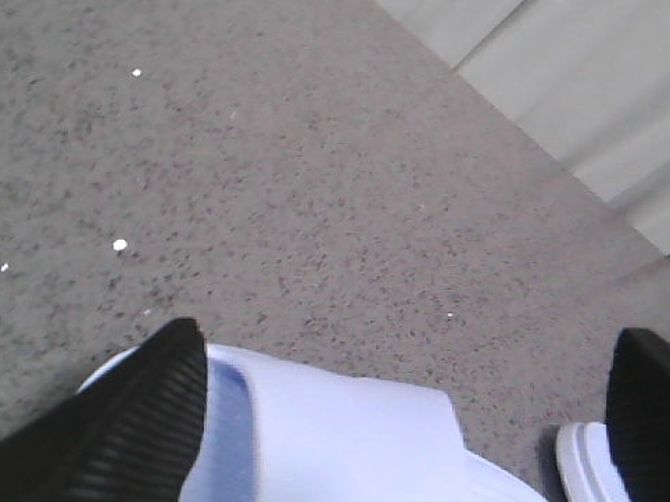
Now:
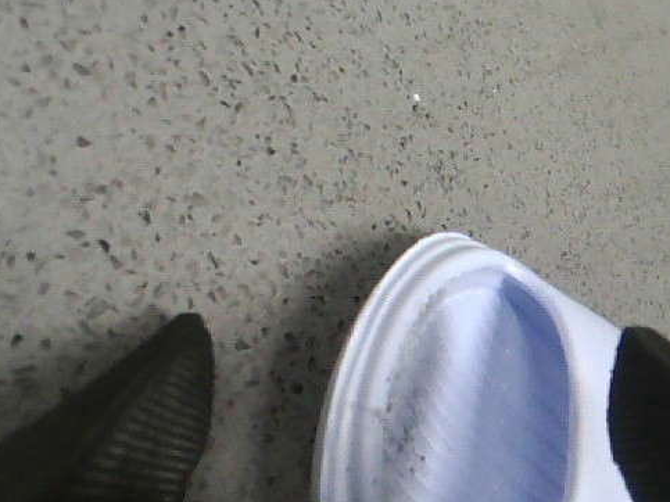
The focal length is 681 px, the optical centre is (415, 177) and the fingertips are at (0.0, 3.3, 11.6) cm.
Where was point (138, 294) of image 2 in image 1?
out of view
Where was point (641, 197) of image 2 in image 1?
[386, 251]
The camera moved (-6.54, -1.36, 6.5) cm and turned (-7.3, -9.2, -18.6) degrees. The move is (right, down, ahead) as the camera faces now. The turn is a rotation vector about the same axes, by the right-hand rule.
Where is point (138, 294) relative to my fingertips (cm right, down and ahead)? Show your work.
Match in image 1: out of view, so can't triangulate
Depth: about 12.5 cm
Right of the camera = (x - centre x) * depth / focal length = (138 - 415) * 12.5 / 681 = -5.1 cm
Down from the camera = (y - centre y) * depth / focal length = (294 - 177) * 12.5 / 681 = 2.1 cm
From the fingertips = (right, down, depth) - fingertips = (-5.1, 2.1, 12.5) - (0.0, 3.3, 11.6) = (-5.1, -1.2, 0.9) cm
Between the fingers? no
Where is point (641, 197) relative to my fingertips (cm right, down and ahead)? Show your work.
Match in image 1: (386, 251)
Lens distortion: small
Without the rotation = (386, 251) rotated by (7.3, 9.2, 18.6) degrees = (486, 170)
Shift in x = 486 - 641 = -155 px
Pixels from centre = 486 - 415 = 71 px
Depth = (focal length * move right - pixels from centre * move ahead) / shift = (681 * (-6.54) - 71 * 6.5) / (-155) = (-4453.74 - 461.5) / (-155) = -4915.24 / (-155) = 31.7 cm
Right of the camera = (x - centre x) * depth / focal length = (641 - 415) * 31.7 / 681 = 10.5 cm
Down from the camera = (y - centre y) * depth / focal length = (197 - 177) * 31.7 / 681 = 0.9 cm
From the fingertips = (right, down, depth) - fingertips = (10.5, 0.9, 31.7) - (0.0, 3.3, 11.6) = (10.5, -2.4, 20.1) cm
Between the fingers? no
